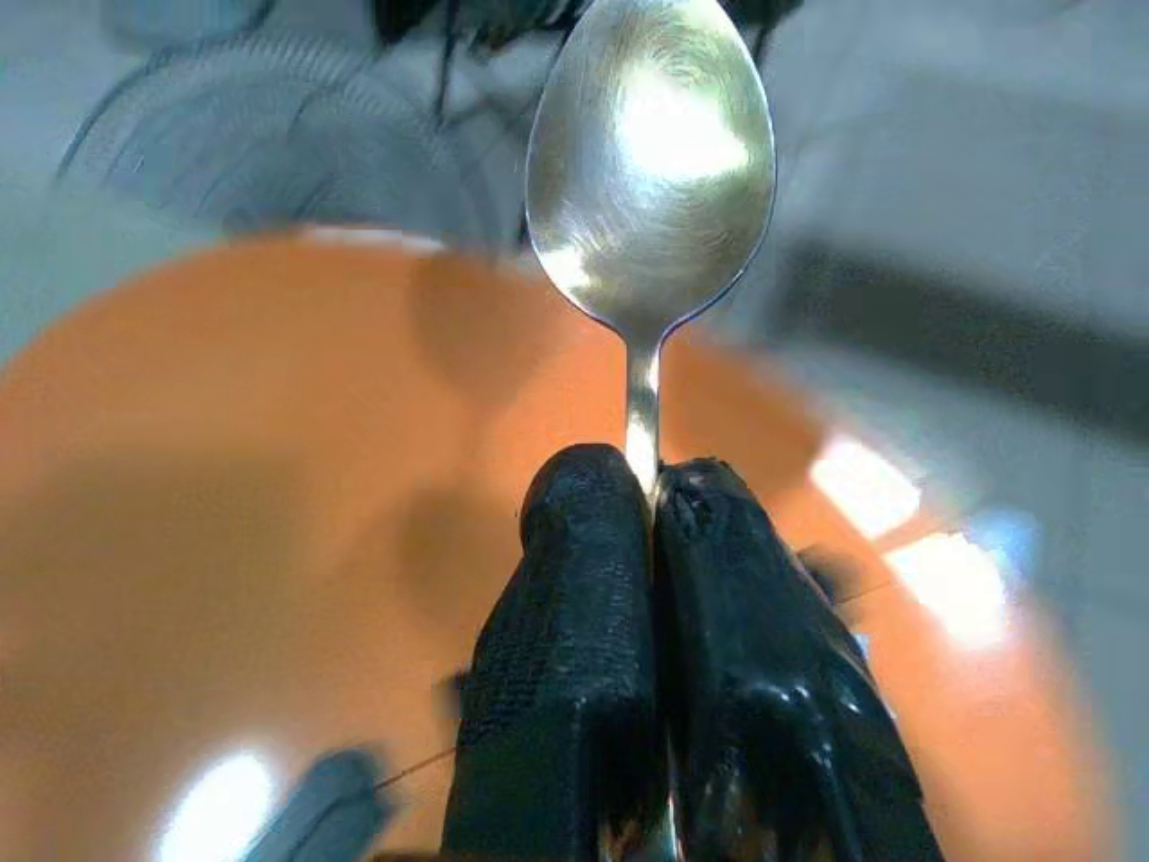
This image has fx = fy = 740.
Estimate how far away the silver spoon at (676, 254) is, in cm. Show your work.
Real size ≈ 3.6 cm
Endpoints: (537, 254), (754, 254)
Size in pixels = 754 - 537 = 217 px
Distance from the camera = focal length · real size / size in pixels = 740 · 3.6 / 217 = 12.3 cm
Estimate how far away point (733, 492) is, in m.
0.082
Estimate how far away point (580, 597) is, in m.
0.064
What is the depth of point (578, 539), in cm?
7.1
